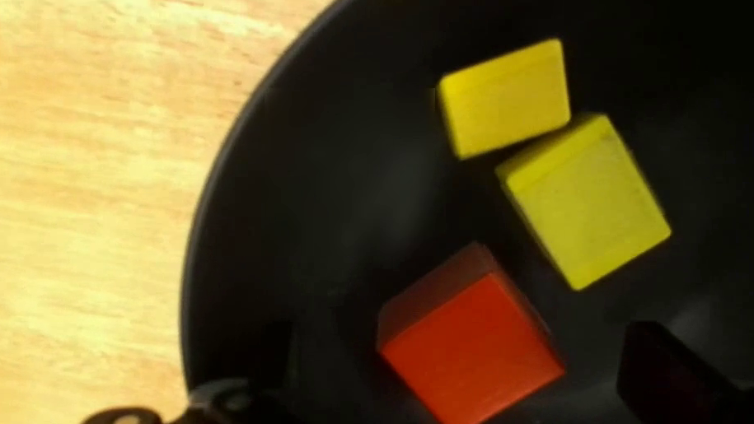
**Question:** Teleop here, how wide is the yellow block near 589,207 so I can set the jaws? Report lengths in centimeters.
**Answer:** 2.8 cm

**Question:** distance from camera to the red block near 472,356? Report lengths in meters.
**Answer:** 0.149 m

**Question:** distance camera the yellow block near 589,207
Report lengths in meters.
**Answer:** 0.146 m

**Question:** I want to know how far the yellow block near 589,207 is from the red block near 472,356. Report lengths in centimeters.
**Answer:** 4.6 cm

